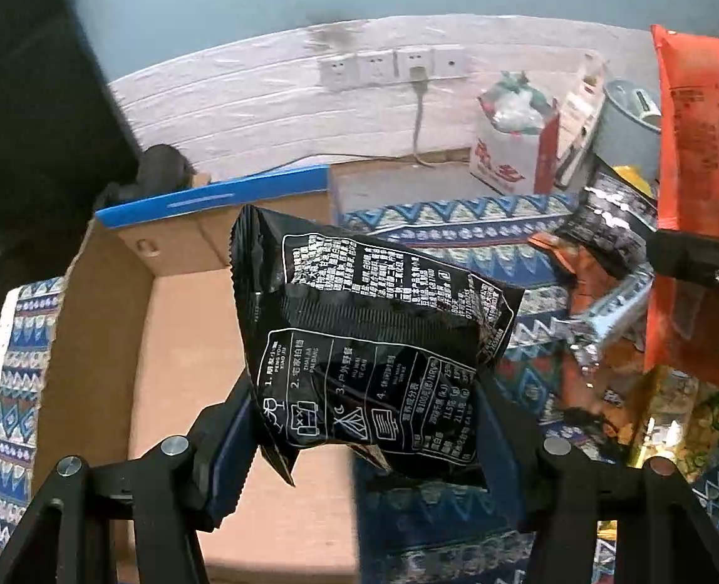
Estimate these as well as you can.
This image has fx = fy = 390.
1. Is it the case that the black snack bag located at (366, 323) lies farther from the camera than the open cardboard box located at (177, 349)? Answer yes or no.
no
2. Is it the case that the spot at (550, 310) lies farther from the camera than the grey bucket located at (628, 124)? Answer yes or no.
no
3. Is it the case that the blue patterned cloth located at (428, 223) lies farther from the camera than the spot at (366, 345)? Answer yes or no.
yes
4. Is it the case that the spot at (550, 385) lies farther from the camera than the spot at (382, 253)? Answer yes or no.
yes
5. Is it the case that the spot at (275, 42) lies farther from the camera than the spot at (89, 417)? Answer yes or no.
yes
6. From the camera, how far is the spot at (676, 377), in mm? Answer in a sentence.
The distance between the lens and the spot at (676, 377) is 208 millimetres.
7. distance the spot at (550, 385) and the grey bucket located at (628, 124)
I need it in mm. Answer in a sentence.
The direct distance between the spot at (550, 385) and the grey bucket located at (628, 124) works out to 749 millimetres.
